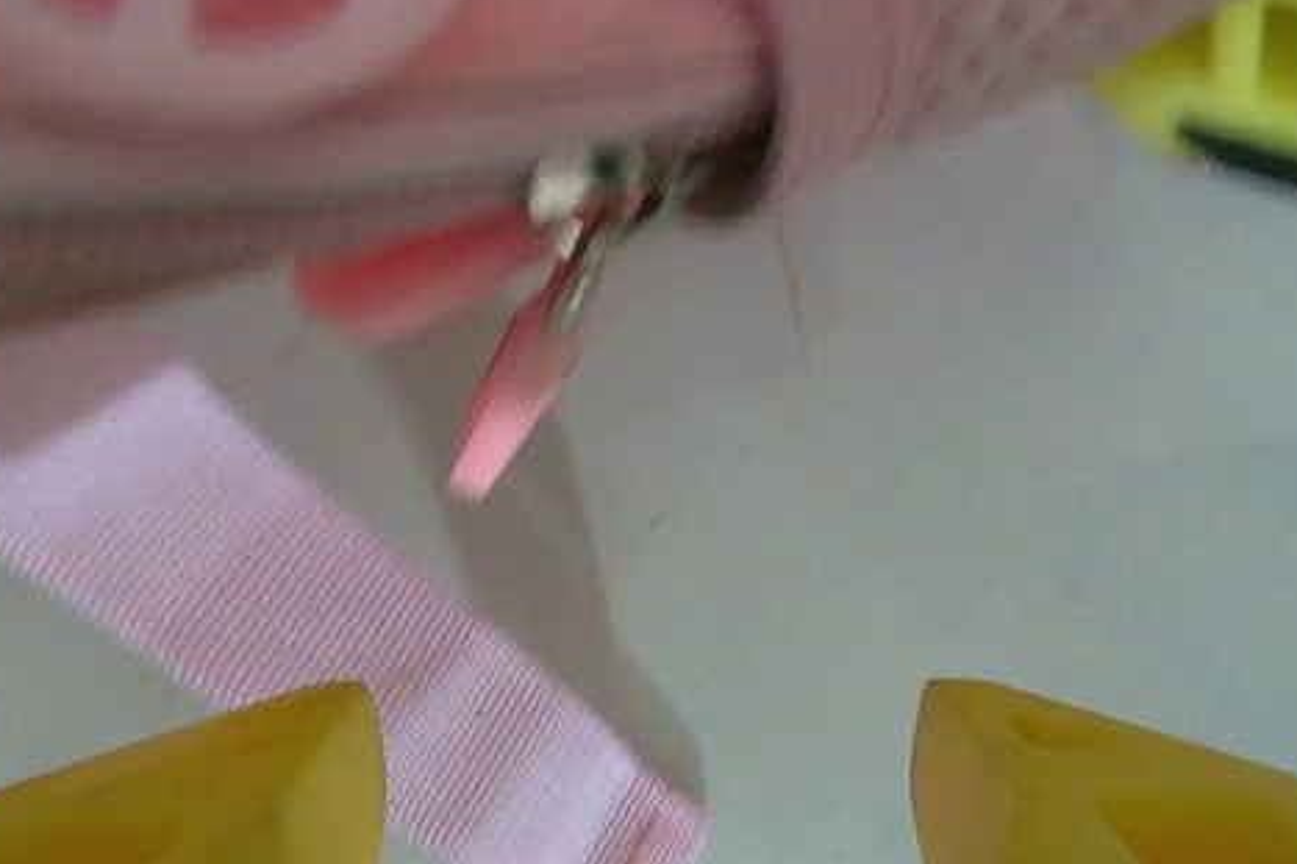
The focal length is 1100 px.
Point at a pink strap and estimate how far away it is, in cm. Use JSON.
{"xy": [81, 451], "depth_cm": 14.7}
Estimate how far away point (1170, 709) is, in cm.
20.5
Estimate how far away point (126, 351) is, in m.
0.15
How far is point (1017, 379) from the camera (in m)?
0.21
